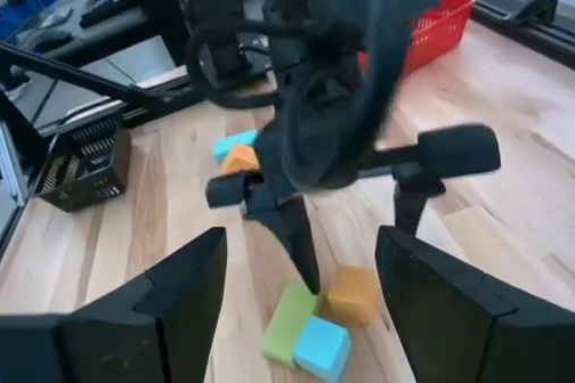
left or right from the jaws to the cyan cube at (x=323, y=347) ... Right.
the black bin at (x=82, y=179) forward offset from the gripper tips along the tool axis ... 0.337 m.
the orange block at (x=353, y=296) horizontal side vs hand ... Right.
the black bin left/right from fingers ... 0.244 m to the left.
remaining end effector advance to the cyan cube at (x=323, y=347) ... 0.097 m.
the green block at (x=298, y=307) distance (gripper tips) ... 0.196 m.
Image vertical correction to aim the gripper at the orange block at (x=353, y=296) ... Down.
